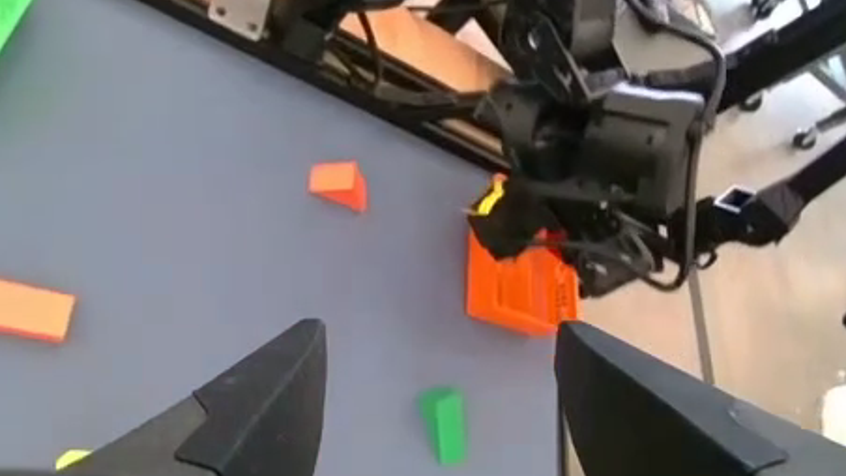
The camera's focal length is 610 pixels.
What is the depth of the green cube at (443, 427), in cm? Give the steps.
True size ≈ 6.4 cm
Edges: (440, 389), (447, 463)
Size in pixels = sqrt((447 - 440)^2 + (463 - 389)^2) = 74 px
Depth = focal length * true size / size in pixels = 610 * 6.4 / 74 = 52.8 cm
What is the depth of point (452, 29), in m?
0.77
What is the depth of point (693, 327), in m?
2.18
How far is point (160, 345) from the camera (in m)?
0.44
